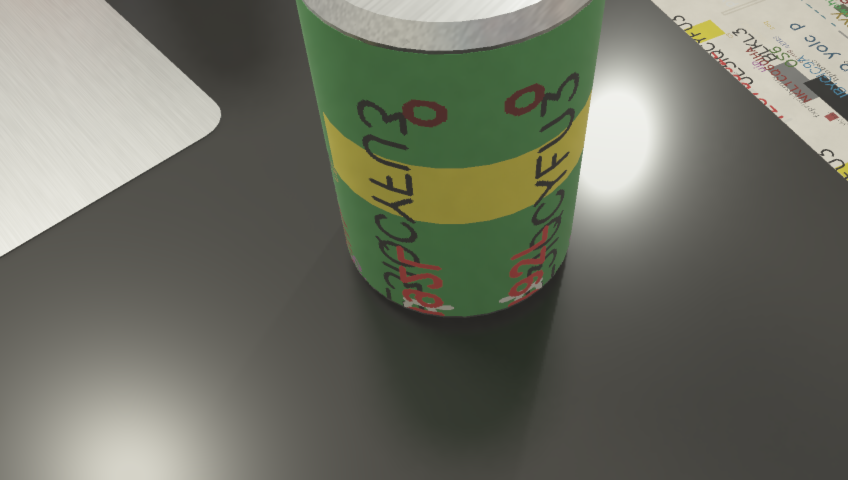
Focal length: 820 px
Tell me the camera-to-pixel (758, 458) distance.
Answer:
22.0 cm
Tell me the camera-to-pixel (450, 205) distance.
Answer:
20.6 cm
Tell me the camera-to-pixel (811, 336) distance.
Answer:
24.2 cm
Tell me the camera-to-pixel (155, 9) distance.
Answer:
35.6 cm
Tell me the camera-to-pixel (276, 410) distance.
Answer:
23.6 cm
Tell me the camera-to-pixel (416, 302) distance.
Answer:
24.5 cm
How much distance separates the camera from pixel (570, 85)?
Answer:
19.0 cm
